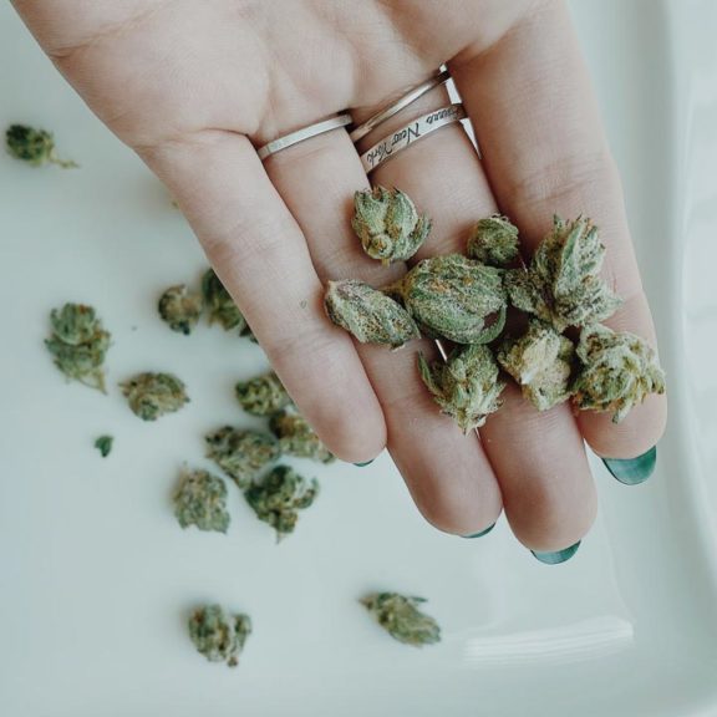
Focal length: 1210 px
Prompt: How much does the silver ring at <411, 135> measure along its longest side?
Response: 20 millimeters

Prompt: Determine the physical width of the small cannabis bud at <565, 278>.
Response: 17 millimeters

Prompt: In three-dimensional space, how far apart are the small cannabis bud at <565, 278> and the silver ring at <411, 135>?
A: 14 millimeters B: 23 millimeters C: 38 millimeters
Response: C

